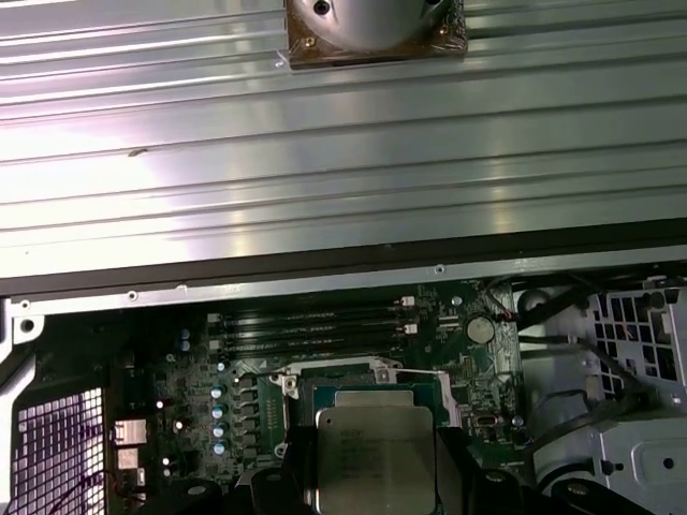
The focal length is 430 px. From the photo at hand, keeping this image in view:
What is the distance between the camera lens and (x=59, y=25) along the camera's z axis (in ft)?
1.312

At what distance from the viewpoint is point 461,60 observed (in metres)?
0.377

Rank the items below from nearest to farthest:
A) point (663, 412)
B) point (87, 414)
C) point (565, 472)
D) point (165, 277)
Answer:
point (165, 277) < point (663, 412) < point (87, 414) < point (565, 472)

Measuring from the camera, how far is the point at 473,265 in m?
0.186

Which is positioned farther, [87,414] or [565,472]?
[565,472]

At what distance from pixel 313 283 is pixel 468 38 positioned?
31.2 centimetres

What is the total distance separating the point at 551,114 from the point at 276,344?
1.011 feet

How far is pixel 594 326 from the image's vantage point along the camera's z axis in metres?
0.332

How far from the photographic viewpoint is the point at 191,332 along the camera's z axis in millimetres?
335

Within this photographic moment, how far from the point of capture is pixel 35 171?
1.270 ft

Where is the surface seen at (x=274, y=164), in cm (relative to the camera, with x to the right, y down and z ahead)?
(-6.0, -8.8, 37.9)

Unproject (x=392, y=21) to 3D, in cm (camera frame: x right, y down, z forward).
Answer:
(4.1, -19.9, 34.7)

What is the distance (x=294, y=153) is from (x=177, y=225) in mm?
122

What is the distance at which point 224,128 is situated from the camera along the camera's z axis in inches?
15.11

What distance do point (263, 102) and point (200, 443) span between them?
29.4 cm

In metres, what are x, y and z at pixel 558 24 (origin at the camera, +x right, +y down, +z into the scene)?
(0.195, -0.216, 0.378)

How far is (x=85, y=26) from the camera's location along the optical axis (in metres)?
0.399

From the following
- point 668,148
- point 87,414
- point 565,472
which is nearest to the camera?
point 87,414

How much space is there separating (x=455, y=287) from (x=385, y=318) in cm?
6.0

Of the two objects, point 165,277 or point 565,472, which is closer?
point 165,277

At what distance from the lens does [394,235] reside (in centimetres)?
36.9

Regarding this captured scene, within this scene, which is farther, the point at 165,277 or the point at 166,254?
the point at 166,254

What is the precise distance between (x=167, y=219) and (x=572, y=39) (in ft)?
1.297
